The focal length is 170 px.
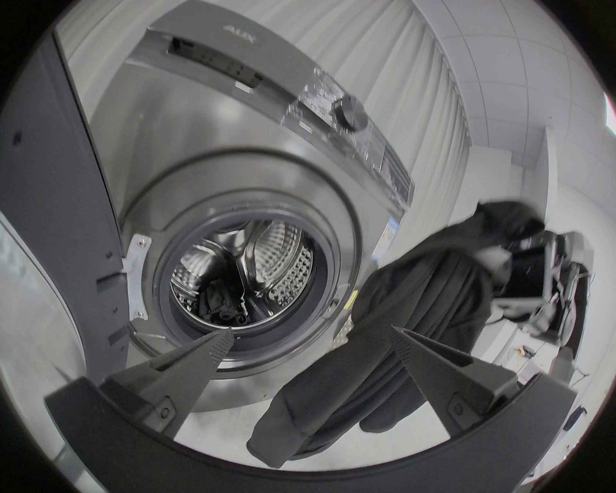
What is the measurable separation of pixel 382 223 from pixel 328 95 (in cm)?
27.7

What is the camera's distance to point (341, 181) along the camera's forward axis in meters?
0.255

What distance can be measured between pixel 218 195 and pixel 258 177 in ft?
0.178

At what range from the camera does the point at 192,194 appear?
0.544 ft

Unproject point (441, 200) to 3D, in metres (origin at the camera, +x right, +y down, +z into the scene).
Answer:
(1.550, -0.527, 1.579)

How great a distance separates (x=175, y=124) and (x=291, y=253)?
569 millimetres

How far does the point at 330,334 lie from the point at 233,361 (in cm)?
27.3

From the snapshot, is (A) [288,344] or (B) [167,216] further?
(A) [288,344]

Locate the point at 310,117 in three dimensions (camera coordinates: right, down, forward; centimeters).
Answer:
(0.4, -16.8, 18.5)

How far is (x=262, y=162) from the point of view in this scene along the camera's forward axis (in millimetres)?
192

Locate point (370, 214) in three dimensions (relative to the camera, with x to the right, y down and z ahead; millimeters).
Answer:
(126, -65, 323)

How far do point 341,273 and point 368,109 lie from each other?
855 mm

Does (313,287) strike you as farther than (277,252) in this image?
No

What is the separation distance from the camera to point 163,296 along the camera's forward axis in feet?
0.605

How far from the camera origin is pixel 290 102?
0.164m

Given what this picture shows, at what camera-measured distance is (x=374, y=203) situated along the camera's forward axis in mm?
318

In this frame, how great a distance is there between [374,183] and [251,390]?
606 millimetres

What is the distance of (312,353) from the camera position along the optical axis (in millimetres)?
442

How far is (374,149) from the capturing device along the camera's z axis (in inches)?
10.32

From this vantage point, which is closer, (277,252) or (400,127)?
(277,252)

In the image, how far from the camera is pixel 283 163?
0.206 m

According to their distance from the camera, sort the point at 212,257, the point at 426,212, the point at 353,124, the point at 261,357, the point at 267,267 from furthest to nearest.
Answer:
the point at 426,212
the point at 267,267
the point at 212,257
the point at 261,357
the point at 353,124

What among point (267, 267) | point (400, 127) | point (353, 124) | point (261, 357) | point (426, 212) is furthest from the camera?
point (426, 212)
